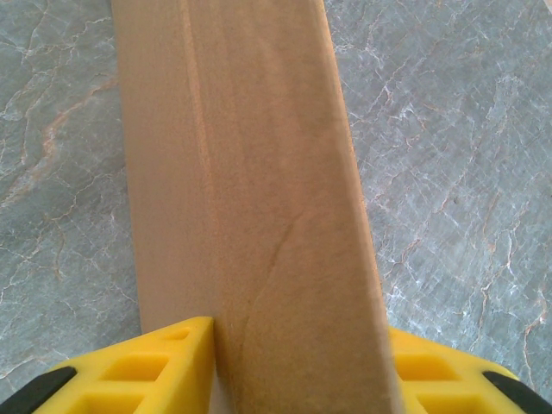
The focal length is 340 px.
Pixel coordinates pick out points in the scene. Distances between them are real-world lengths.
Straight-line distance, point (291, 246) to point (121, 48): 23.2 cm.
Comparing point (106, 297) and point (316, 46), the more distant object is point (106, 297).
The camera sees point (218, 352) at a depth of 8.7 cm.
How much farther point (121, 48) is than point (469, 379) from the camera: 17.2 cm.
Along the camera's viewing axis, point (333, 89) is 6.1 cm out.
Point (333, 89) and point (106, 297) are 20.8 cm apart.
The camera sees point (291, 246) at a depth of 6.4 cm.
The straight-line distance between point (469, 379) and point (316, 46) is 6.6 cm.
